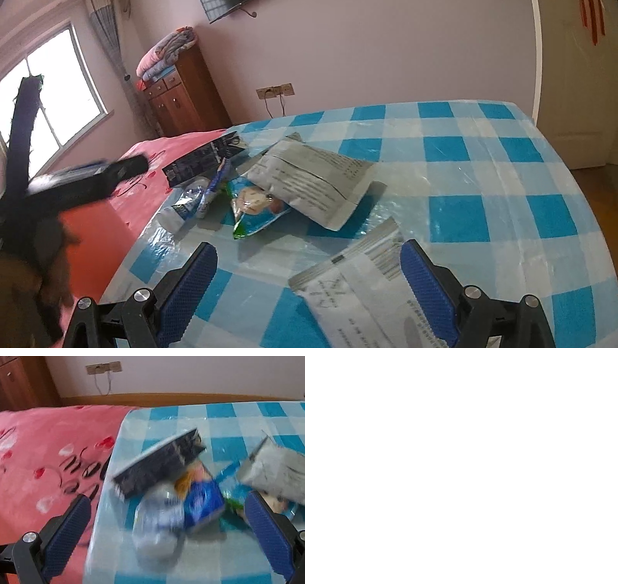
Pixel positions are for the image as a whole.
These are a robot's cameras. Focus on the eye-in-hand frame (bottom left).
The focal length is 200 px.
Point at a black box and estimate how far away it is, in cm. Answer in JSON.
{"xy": [157, 462], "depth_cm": 23.5}
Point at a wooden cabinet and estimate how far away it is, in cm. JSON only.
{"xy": [15, 374], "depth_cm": 136.2}
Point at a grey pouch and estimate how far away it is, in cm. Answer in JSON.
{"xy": [284, 475], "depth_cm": 19.8}
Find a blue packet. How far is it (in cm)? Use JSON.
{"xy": [203, 504], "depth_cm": 20.1}
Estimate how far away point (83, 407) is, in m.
0.681
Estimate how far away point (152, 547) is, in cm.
17.5
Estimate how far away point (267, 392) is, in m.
1.335
